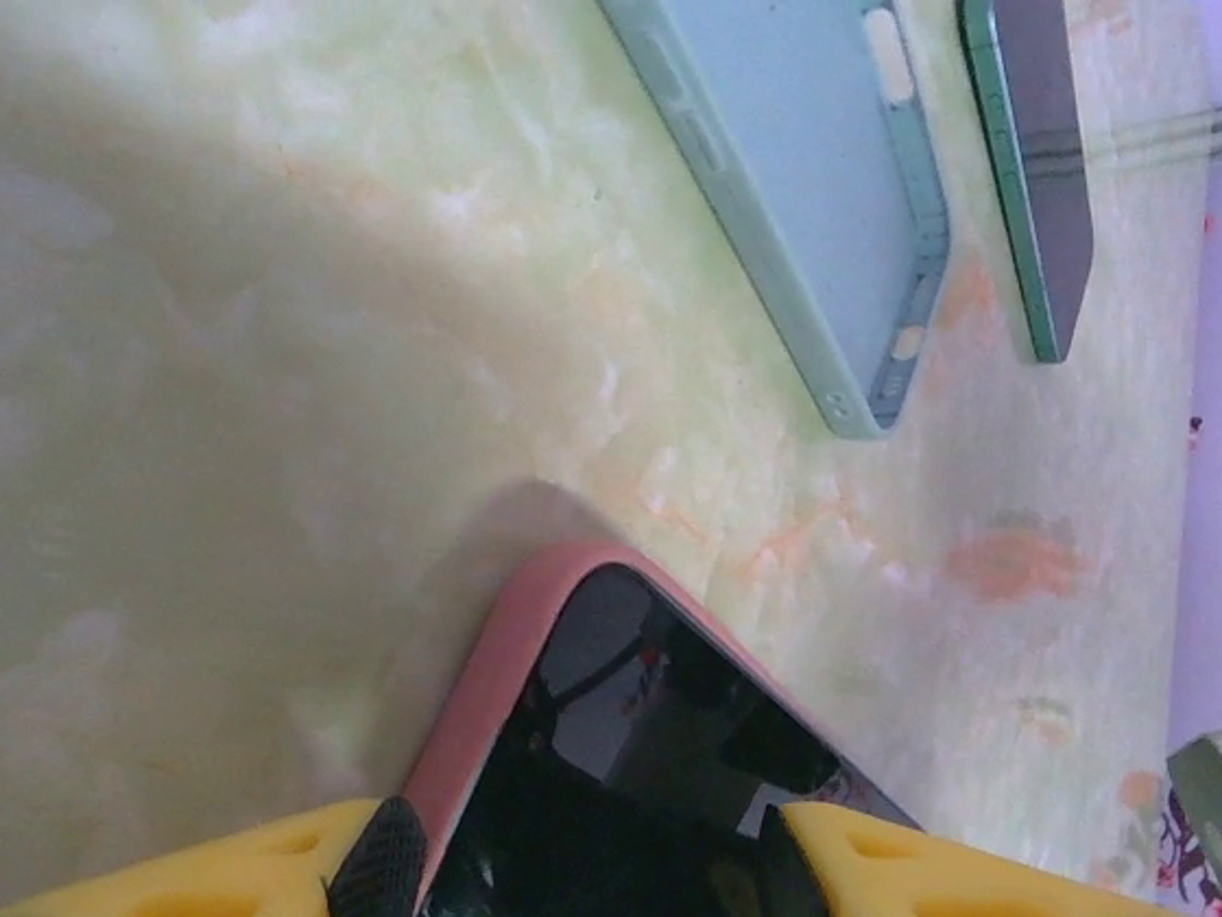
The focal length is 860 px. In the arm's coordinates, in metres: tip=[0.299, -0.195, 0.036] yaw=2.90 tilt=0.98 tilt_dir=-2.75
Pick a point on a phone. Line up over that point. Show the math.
Phone: at (1015, 38)
Where the gripper would land: (489, 765)
Offset right in the picture ≈ 0.198 m
Offset up in the picture ≈ 0.173 m
Picture right, in the arm's axes = (cos(yaw), sin(yaw)) = (cos(2.90), sin(2.90)) = (-0.971, 0.239)
Picture up, in the arm's axes = (-sin(yaw), cos(yaw)) = (-0.239, -0.971)
Move = offset right × picture right + offset up × picture up = 0.198 × (-0.971, 0.239) + 0.173 × (-0.239, -0.971) = (-0.234, -0.121) m
Target = tip + move = (0.299, -0.195) + (-0.234, -0.121) = (0.065, -0.316) m
Distance to move = √((-0.234)² + (-0.121)²) = 0.263 m
Already lined up (within 0.02 m)? 0.263 ≥ 0.02, so no
